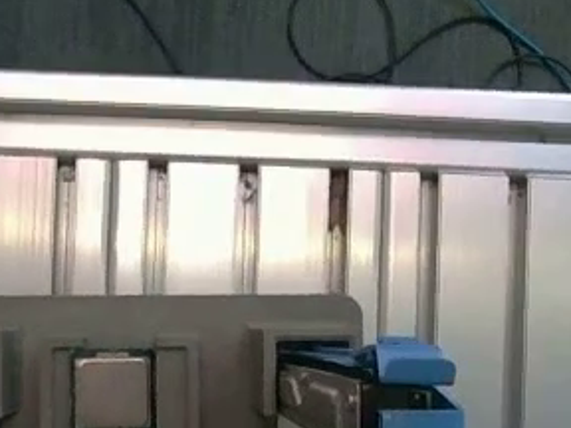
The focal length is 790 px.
- Depth reading at the processor chip at pixel (112, 395)? (in cm) Tell me briefly.
- Roughly 31 centimeters.
- Does the gap between the lens and the surface at (232, 191) exceed 85 centimeters?
- No
- How far are the processor chip at pixel (112, 395) and the surface at (48, 60) from each other? (in cm) Tell me briefly.
- roughly 98 centimeters
